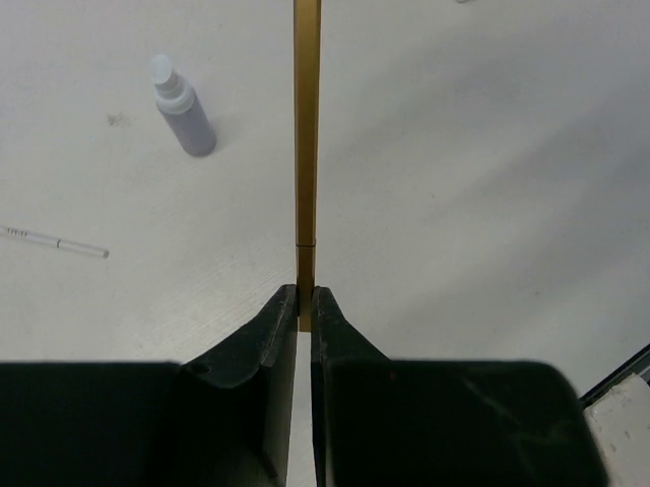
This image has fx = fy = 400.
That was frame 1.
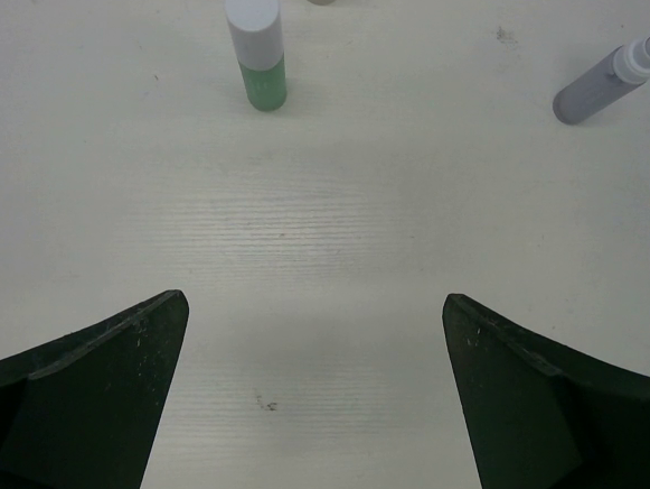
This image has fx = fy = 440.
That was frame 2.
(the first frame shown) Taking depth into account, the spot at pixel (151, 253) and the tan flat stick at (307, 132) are 27.7 centimetres apart.
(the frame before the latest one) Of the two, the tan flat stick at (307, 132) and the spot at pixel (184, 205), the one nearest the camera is the tan flat stick at (307, 132).
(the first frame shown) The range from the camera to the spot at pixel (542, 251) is 36.8 centimetres.
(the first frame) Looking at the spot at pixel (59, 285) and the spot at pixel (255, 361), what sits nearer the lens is the spot at pixel (255, 361).
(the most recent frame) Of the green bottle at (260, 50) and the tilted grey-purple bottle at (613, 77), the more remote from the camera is the tilted grey-purple bottle.
